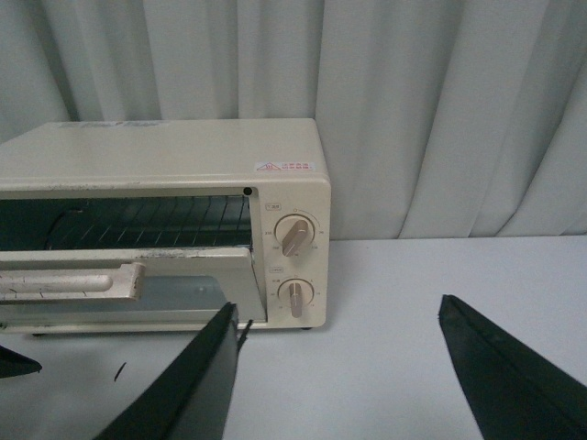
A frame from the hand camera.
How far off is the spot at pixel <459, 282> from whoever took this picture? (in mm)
513

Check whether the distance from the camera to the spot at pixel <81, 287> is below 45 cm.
yep

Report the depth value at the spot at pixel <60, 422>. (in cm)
34.4

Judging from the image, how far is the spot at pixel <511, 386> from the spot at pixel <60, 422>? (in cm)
41.1

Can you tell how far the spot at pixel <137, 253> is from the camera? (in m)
0.264

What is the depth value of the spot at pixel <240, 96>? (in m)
0.461

